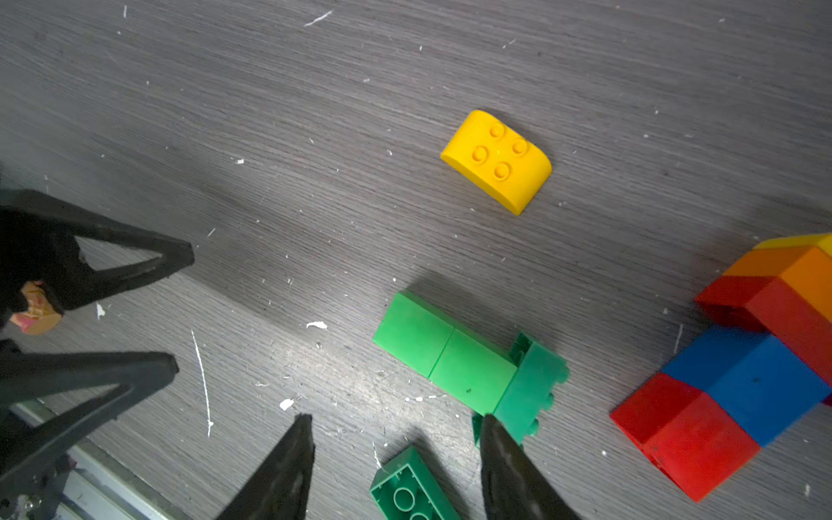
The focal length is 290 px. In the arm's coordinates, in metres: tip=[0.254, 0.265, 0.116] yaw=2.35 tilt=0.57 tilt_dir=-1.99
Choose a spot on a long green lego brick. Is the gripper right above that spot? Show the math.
Long green lego brick: pixel (414, 331)
Going straight down, the gripper lands at: (432, 368)
Gap right in the image: about -0.011 m
Gap up in the image: about 0.019 m
Image right, in the arm's axes = (cos(yaw), sin(yaw)) = (cos(2.35), sin(2.35)) = (-0.703, 0.711)
Image up, in the arm's axes = (-sin(yaw), cos(yaw)) = (-0.711, -0.703)
Move = gap right * image right + gap up * image up = -0.011 * (-0.703, 0.711) + 0.019 * (-0.711, -0.703) = (-0.006, -0.021) m
New position = tip + move = (0.254, 0.265) + (-0.006, -0.021) = (0.248, 0.244) m
Distance to move = sqrt((-0.006)^2 + (-0.021)^2) = 0.022 m
Lined up (within 0.02 m)? 0.022 >= 0.02, so no
